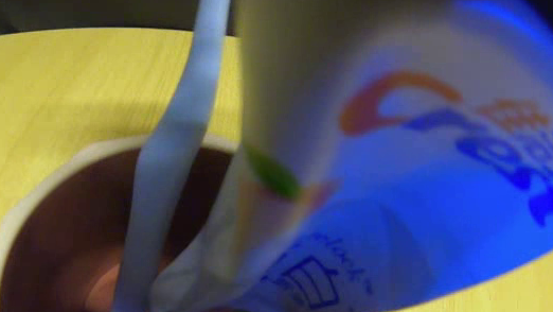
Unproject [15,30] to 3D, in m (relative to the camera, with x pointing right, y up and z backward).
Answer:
(-0.285, 0.210, -0.316)

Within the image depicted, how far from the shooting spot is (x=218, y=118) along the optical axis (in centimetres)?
27.1

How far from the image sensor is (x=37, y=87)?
0.840ft

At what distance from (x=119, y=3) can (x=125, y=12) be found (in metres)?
0.015

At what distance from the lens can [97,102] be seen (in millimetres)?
254

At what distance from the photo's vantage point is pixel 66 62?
28.9 cm

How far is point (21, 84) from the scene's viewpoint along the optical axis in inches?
10.10

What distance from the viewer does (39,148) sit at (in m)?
0.208

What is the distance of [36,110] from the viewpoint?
9.24 inches

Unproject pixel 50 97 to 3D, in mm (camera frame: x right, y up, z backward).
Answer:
(-185, 71, -249)

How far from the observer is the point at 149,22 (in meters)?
0.341

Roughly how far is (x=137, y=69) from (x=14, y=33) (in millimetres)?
211

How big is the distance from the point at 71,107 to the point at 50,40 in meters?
0.155

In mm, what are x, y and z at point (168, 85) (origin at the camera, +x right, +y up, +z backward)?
(-87, 72, -286)

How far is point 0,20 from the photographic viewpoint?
0.290 meters
